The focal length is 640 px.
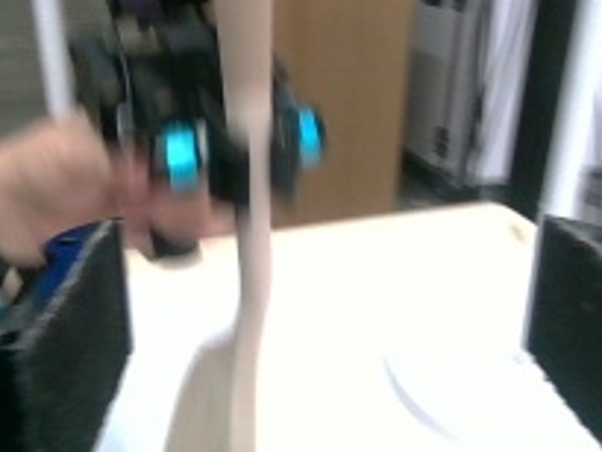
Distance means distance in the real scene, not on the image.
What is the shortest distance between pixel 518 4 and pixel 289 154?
1.78 metres

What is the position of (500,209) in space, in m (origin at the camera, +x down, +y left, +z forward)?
(-0.019, -0.234, 0.770)

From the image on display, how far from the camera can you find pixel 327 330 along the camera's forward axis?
0.54m

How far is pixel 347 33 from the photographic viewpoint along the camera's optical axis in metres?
1.96

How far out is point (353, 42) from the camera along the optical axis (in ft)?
6.49

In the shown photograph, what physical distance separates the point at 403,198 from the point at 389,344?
1998mm

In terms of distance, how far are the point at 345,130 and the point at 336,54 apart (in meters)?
0.25

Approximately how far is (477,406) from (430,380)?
0.124 feet

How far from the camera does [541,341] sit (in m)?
0.10

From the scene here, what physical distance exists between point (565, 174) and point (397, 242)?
282 mm

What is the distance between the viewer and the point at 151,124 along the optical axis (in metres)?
0.21

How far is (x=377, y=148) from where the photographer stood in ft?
7.08

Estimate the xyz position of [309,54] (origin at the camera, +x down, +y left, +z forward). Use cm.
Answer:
(-51.5, -2.3, 192.8)

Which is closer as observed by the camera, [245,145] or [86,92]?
[245,145]

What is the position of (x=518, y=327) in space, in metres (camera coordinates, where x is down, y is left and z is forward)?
(0.082, -0.175, 0.526)

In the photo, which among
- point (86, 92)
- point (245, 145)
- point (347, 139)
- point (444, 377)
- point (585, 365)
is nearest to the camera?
point (585, 365)

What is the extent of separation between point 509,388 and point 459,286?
0.532 feet

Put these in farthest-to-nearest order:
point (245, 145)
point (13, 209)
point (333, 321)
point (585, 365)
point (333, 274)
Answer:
point (333, 274) → point (333, 321) → point (13, 209) → point (245, 145) → point (585, 365)

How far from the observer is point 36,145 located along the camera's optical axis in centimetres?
31.0

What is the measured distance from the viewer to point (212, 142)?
7.20 inches

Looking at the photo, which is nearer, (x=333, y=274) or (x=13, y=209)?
(x=13, y=209)

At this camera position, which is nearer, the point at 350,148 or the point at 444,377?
the point at 444,377

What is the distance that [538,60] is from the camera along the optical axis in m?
1.41
